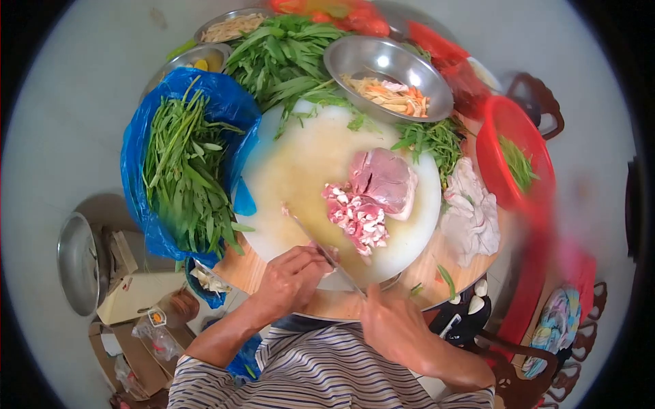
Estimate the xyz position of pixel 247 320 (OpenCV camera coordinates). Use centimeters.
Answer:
(-12.0, 18.6, 29.8)

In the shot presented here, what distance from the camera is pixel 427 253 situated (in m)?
0.40

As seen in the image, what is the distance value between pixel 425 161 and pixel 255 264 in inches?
16.08

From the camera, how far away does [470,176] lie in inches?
15.70

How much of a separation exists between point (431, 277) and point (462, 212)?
0.16 metres

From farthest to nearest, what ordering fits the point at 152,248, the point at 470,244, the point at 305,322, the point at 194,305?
the point at 194,305
the point at 305,322
the point at 470,244
the point at 152,248

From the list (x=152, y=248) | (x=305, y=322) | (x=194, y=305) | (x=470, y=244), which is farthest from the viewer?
(x=194, y=305)

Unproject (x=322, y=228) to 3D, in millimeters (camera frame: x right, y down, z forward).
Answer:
(3, 33, 361)

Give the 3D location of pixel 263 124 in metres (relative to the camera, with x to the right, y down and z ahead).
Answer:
(-0.119, -0.178, 0.408)

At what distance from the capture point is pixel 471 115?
19.14 inches

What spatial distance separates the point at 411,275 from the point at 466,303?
1.955 ft

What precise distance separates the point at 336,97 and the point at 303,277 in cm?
37.6

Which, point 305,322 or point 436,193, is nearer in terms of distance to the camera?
point 436,193

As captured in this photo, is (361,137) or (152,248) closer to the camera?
(152,248)

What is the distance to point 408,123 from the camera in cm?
37.9

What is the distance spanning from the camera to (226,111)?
33.9cm

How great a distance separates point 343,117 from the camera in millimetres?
422

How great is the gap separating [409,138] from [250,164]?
0.33 m

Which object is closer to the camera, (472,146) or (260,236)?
(260,236)

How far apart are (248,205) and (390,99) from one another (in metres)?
0.36

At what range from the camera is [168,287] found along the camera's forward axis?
4.108ft

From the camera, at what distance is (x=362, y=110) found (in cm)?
40.3

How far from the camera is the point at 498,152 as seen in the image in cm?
32.6
